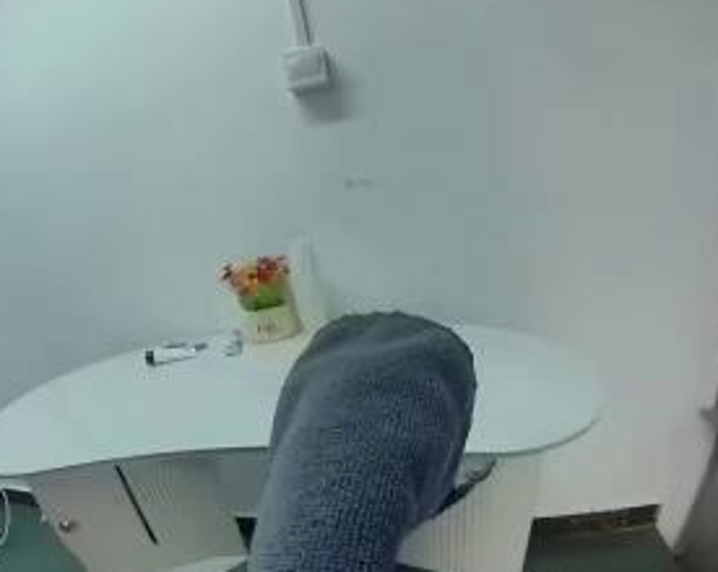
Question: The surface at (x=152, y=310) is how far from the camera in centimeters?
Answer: ~102.5 centimetres.

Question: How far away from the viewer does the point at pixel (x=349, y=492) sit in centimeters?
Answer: ~7.9 centimetres.

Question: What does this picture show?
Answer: It shows a white desk against a pale wall with a small pot of flowers on it, partly blocked by a grey-blue fabric-covered shape in front.

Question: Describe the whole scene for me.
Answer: A white desk with a curved top stands against a pale, mostly bare wall. Toward the back of the desk are a small pot of colorful flowers, a white upright object and a black and white pen-like item. A large grey-blue fabric-covered shape fills the lower middle of the view and hides part of the desk.

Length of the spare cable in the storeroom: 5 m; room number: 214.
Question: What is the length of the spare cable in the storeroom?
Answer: The spare cable in the storeroom is 5 m long.

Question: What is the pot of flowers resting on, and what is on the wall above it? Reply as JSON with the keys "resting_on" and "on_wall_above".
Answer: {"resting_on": "white desk", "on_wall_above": "white box with a strip running up from it"}

